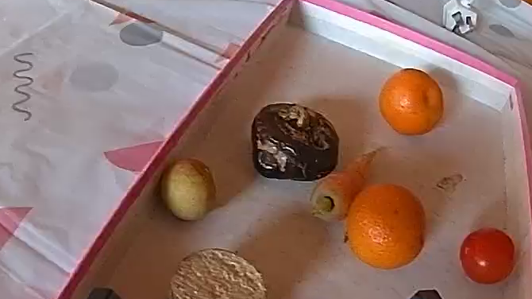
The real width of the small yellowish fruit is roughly 2.4 centimeters.
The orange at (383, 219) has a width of 3.5 centimeters.
